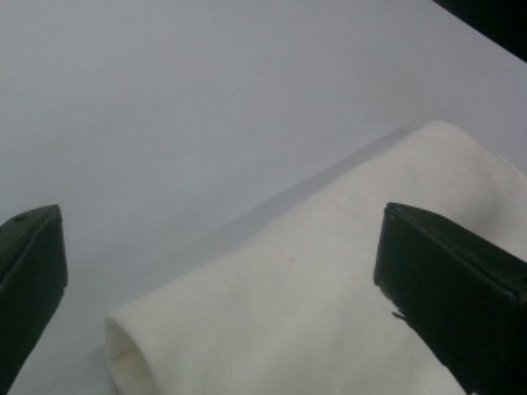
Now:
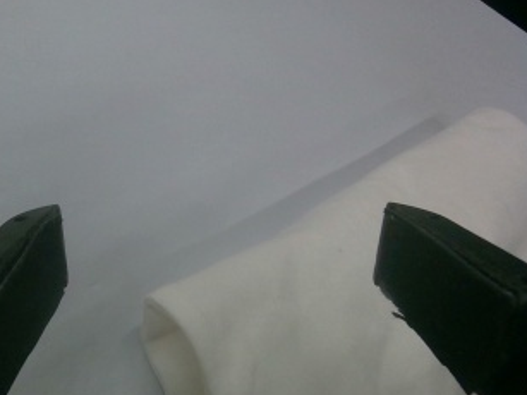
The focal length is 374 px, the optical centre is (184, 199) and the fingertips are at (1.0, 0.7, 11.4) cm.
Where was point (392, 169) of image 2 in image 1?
[348, 180]
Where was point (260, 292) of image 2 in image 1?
[219, 306]
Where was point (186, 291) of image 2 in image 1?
[143, 308]
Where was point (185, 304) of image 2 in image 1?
[142, 322]
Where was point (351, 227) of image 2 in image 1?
[307, 238]
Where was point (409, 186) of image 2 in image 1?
[363, 195]
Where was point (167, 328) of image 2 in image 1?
[127, 348]
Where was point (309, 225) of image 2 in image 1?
[269, 238]
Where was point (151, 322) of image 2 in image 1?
[113, 341]
